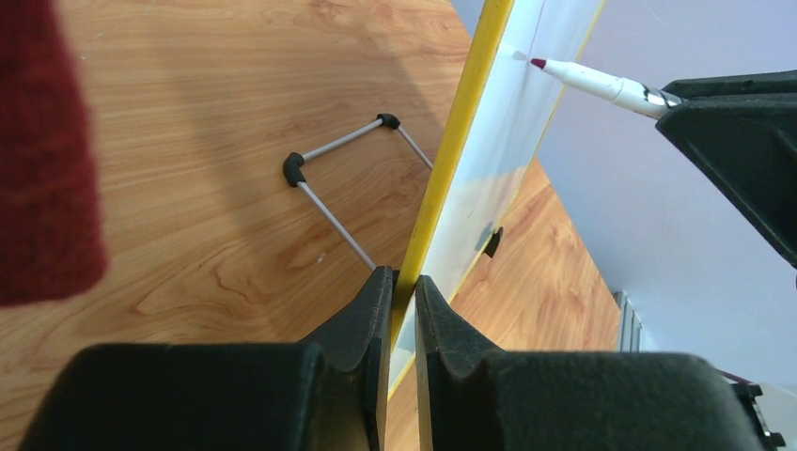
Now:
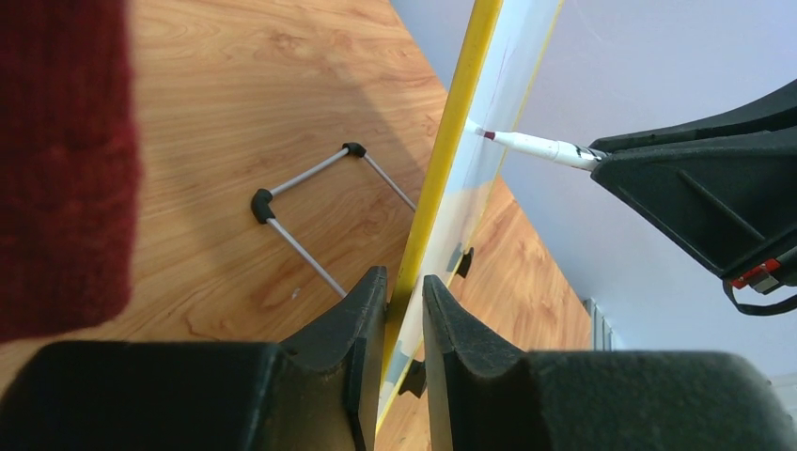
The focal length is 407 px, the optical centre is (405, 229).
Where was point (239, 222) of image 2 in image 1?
[270, 183]
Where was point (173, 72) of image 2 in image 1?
[214, 33]
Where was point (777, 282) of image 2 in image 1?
moved
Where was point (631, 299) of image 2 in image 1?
[665, 294]
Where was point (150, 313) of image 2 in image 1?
[183, 263]
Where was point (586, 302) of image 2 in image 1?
[617, 294]
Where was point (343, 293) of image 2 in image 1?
[368, 265]
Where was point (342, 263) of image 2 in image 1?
[370, 232]
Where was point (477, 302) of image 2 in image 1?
[503, 283]
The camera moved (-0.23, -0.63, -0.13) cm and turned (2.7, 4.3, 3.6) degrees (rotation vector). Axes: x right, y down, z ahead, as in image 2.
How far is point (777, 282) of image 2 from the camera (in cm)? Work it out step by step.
In image 1: it moved, so can't triangulate
Estimated depth ≈ 18.0 cm
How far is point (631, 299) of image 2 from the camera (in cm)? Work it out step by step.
In image 1: (665, 294)
Lens distortion: small
With the camera's turn undone = (665, 294) rotated by (-2.7, -4.3, -3.6) degrees = (630, 296)
Shift in y = 296 − 299 = -3 px, too small to triangulate
Estimated depth ≈ 76.0 cm
